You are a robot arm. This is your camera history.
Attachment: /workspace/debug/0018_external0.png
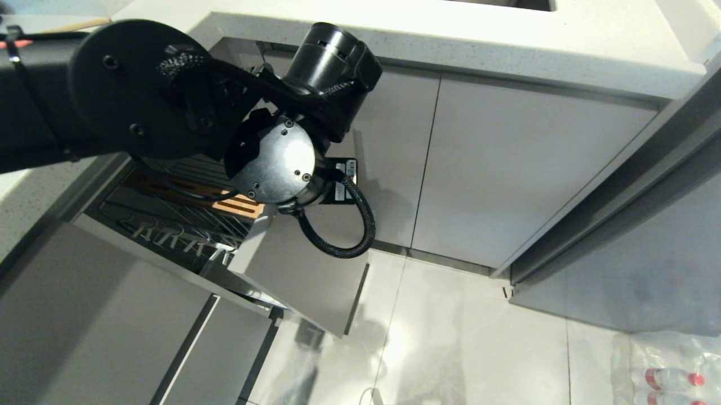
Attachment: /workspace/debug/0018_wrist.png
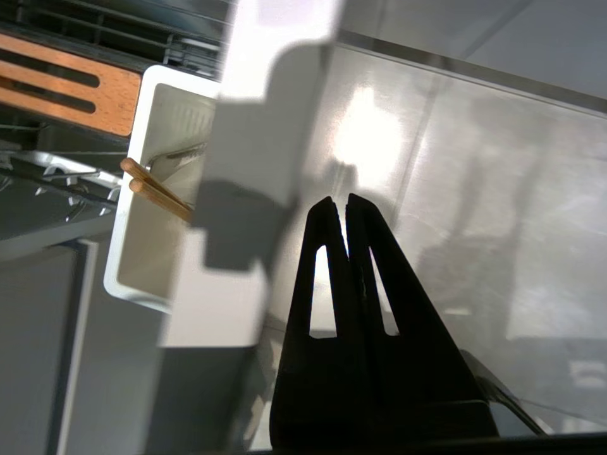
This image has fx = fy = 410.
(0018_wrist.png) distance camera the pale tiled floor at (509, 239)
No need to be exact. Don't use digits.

eighty-four centimetres

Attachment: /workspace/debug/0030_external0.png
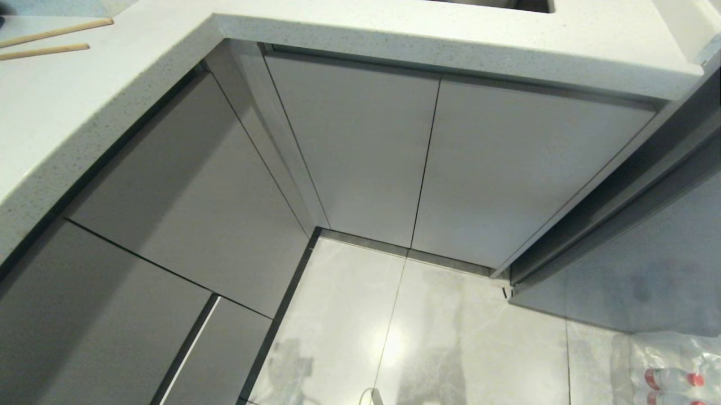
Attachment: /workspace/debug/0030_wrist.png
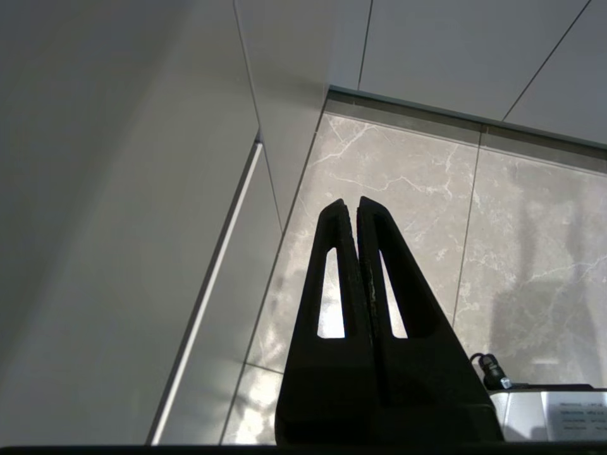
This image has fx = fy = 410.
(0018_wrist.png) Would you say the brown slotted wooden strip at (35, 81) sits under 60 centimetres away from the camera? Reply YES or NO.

YES

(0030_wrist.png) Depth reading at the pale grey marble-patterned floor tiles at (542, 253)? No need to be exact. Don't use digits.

eighty-seven centimetres

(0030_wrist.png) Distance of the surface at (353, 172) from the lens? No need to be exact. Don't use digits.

ninety-three centimetres

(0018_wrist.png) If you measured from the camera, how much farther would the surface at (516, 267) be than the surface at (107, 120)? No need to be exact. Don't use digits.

fifty-six centimetres

